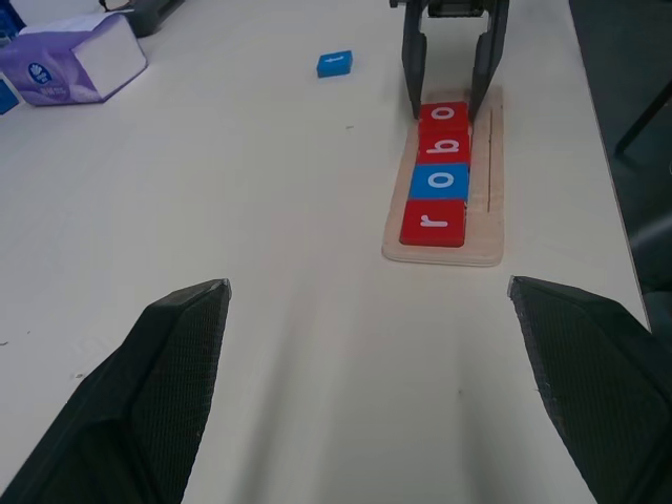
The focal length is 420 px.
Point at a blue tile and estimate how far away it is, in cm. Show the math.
Pixel: (435, 181)
Opposite edges: (412, 182), (467, 182)
Span in the image = 467 - 412 = 55 px
Real span ≈ 2.9 cm
Distance from the camera = focal length × real span / span in the image = 420 × 2.9 / 55 = 22.1 cm
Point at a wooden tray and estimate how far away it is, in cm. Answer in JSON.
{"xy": [481, 249], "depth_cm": 19.3}
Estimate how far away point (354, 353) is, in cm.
17.2
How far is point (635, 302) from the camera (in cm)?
16.2
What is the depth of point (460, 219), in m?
0.199
